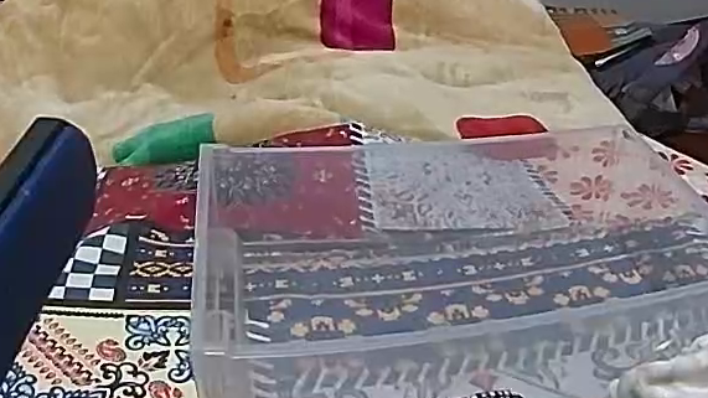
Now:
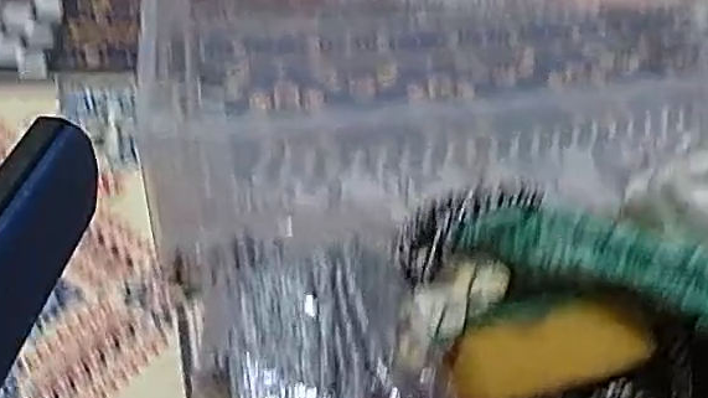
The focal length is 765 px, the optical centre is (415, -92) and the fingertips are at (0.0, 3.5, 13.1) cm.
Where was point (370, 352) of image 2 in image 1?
out of view
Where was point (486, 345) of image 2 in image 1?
out of view
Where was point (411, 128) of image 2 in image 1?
[430, 346]
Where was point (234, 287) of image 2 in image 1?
out of view
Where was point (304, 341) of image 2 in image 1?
out of view
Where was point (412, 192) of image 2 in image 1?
out of view
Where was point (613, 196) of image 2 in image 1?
[598, 394]
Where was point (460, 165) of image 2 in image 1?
[472, 374]
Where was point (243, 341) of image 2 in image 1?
out of view
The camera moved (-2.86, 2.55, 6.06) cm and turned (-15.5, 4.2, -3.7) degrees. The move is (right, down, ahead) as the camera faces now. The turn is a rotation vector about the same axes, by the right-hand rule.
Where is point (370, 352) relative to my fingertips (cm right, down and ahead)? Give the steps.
In image 1: out of view, so can't triangulate
Estimated depth: about 17.3 cm
Right of the camera: about -1.2 cm
Down from the camera: about 11.5 cm
Offset = (right, down, depth) - fingertips = (-1.2, 11.5, 17.3) - (0.0, 3.5, 13.1) = (-1.2, 8.0, 4.2) cm
Between the fingers? no
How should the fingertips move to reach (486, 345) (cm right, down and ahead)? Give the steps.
In image 1: out of view, so can't triangulate
Estimated depth: about 19.5 cm
Right of the camera: about 2.1 cm
Down from the camera: about 12.7 cm
Offset = (right, down, depth) - fingertips = (2.1, 12.7, 19.5) - (0.0, 3.5, 13.1) = (2.1, 9.2, 6.4) cm
Between the fingers? no
